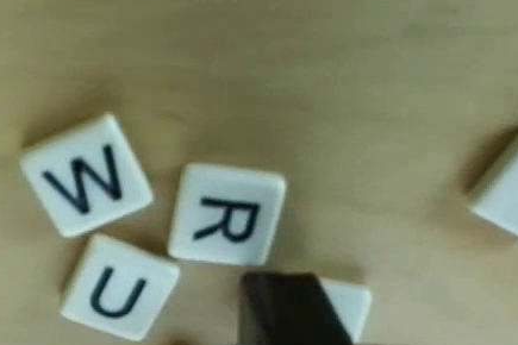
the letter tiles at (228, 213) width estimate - 0.02 m
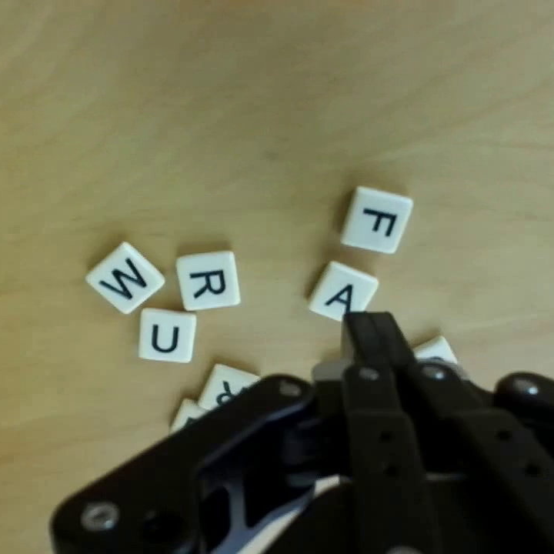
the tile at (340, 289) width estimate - 0.02 m
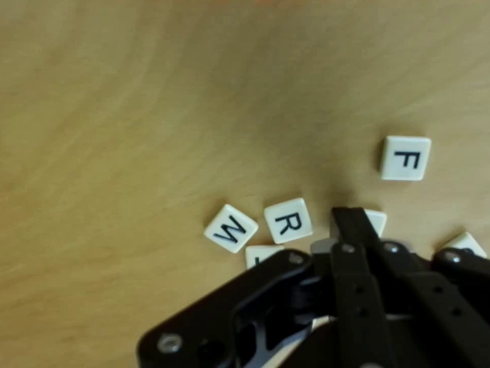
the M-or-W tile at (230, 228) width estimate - 0.02 m
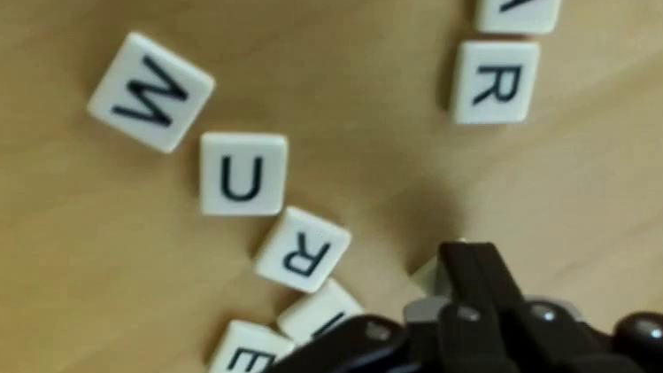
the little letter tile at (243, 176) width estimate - 0.02 m
